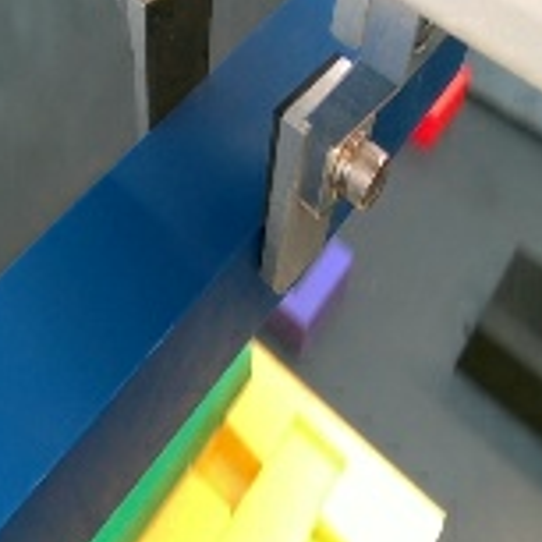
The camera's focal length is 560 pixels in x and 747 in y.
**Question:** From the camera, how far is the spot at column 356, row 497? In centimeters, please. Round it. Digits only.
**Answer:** 34

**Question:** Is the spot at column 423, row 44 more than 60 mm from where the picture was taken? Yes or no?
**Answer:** yes

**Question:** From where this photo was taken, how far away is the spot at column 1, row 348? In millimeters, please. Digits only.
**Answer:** 123

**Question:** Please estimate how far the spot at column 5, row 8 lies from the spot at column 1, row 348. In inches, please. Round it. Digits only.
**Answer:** 14

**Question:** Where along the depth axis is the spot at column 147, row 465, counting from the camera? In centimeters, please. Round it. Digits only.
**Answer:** 16

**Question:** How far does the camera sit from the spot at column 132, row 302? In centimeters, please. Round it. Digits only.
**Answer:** 13

